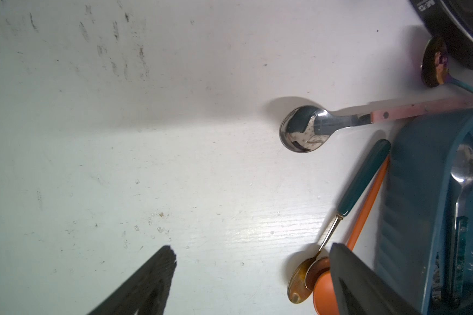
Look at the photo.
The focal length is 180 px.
Operator: To separate the steel spoon at column 435, row 74 from the green-handled spoon at column 298, row 292 by inserting the gripper between them, on which side of the green-handled spoon at column 298, row 292 does it enter in the image, left or right?
Robot: right
Operator: Suppose the green-handled spoon at column 298, row 292 slid a tiny bit right within the picture. Would its on-screen distance from the steel spoon at column 435, row 74 grow?
Robot: no
